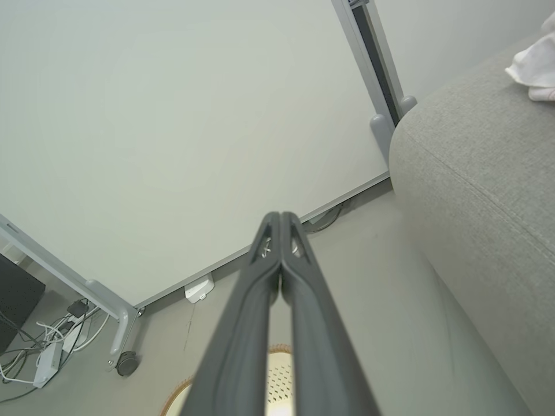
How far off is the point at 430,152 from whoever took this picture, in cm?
33.1 cm, roughly.
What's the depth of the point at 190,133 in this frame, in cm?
The camera is 66.3 cm from the point at 190,133.
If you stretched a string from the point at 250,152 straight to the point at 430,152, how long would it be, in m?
Somewhere around 0.452 m.
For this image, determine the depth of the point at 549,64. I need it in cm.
Its depth is about 22.9 cm.
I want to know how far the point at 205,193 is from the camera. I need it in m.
About 0.749 m from the camera.
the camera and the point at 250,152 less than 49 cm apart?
Nope.
